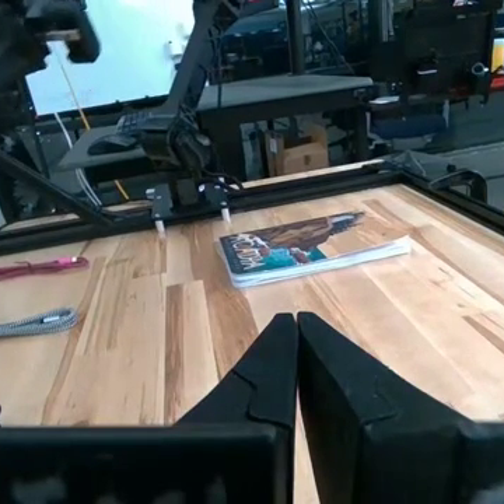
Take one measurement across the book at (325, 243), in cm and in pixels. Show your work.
Actual size ≈ 21.7 cm
Edge pixels: (228, 263), (394, 230)
Size in pixels = √((394 − 228)² + (263 − 230)²) = 169 px
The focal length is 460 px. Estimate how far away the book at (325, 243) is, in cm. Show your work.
Depth = focal length × actual size / size in pixels = 460 × 21.7 / 169 = 59.1 cm
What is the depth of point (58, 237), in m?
0.711
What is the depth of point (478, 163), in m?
3.451
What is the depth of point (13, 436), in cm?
3.5
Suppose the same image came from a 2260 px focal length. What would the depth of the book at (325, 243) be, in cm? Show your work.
Depth = focal length × actual size / size in pixels = 2260 × 21.7 / 169 = 290.2 cm
